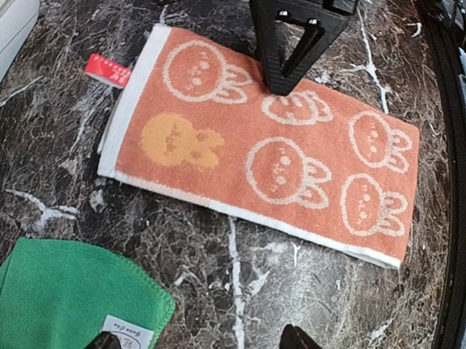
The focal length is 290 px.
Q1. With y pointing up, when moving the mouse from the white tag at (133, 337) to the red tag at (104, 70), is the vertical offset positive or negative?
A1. positive

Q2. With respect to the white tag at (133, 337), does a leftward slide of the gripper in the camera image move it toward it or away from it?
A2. toward it

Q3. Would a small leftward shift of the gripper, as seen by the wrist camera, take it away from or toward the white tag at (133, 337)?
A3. toward

